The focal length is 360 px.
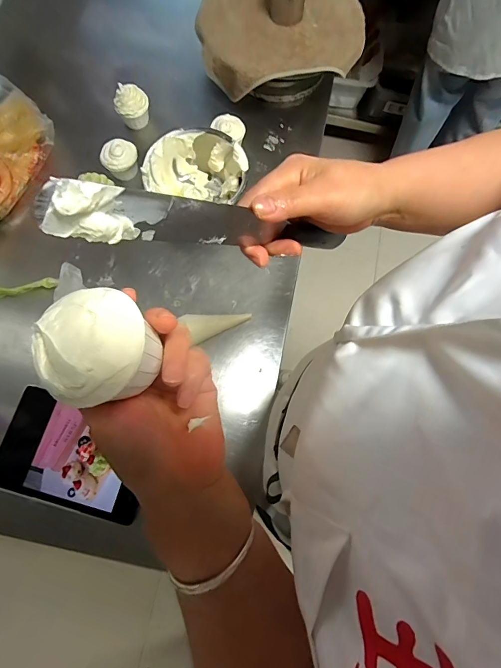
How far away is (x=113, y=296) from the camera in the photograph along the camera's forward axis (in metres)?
0.191

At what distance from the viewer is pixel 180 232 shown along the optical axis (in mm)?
230

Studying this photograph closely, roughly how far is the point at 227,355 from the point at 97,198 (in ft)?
1.568

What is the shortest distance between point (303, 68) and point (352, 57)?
12.8cm

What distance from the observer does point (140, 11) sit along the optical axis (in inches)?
46.96

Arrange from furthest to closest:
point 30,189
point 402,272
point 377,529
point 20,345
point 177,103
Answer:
point 177,103
point 20,345
point 30,189
point 402,272
point 377,529

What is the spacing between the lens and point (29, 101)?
0.664m

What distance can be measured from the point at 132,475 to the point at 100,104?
1631 millimetres

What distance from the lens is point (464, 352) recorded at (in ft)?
0.644

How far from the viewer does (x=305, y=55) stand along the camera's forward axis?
673mm

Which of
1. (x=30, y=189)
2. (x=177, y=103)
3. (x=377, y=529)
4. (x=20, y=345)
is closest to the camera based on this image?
(x=377, y=529)

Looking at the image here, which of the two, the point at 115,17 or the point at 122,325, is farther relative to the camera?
the point at 115,17

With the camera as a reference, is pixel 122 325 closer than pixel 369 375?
Yes

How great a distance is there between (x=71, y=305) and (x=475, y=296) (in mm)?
224

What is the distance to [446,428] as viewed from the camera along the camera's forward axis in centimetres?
18.8

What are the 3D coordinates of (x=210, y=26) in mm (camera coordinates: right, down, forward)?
(-77, -587, 692)

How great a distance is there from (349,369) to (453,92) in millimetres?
1207

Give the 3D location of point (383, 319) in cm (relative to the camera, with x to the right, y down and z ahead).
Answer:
(9.3, -1.0, 25.2)

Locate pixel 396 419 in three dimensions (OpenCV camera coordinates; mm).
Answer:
(84, 49, 207)

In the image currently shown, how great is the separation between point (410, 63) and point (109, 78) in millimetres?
1177

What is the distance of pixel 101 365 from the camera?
0.176 metres

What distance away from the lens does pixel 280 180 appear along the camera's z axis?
264mm

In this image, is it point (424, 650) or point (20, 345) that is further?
point (20, 345)
